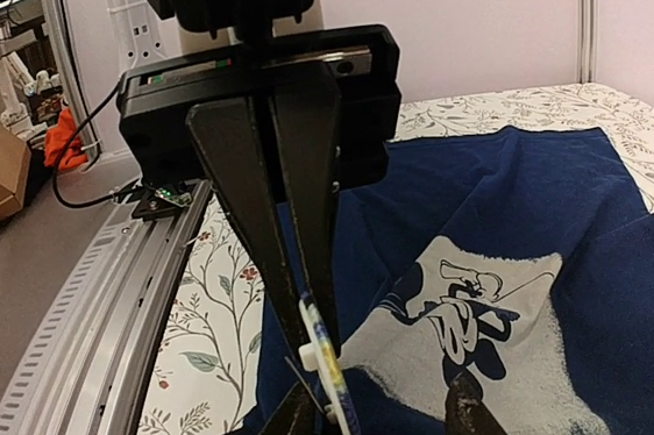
How far must the arm move sideways so the gripper is aligned with the brooch at pixel (x=328, y=379)?
Answer: 11 millimeters to the left
Along the viewing direction, how far away is the brooch at pixel (x=328, y=379)?
Answer: 78 millimeters
